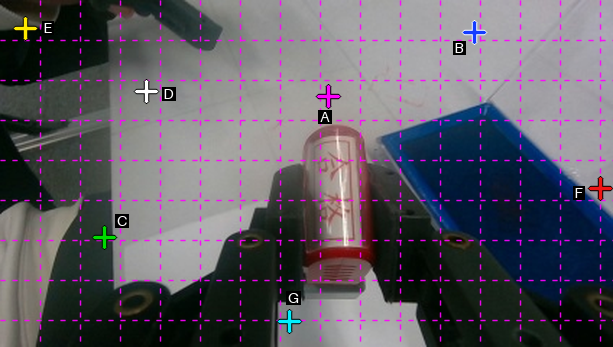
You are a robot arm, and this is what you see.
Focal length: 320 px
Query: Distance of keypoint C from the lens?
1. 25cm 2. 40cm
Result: 1
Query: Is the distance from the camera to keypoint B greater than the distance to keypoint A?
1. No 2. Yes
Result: 2
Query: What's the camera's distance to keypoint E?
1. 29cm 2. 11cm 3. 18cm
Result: 1
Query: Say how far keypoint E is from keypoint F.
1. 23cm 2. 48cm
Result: 2
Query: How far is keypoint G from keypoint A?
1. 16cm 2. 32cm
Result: 1
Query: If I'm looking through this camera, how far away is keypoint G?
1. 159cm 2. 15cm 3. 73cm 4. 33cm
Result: 2
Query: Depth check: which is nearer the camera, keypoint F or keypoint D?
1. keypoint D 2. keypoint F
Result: 2
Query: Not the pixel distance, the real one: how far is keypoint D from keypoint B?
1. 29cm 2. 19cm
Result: 1
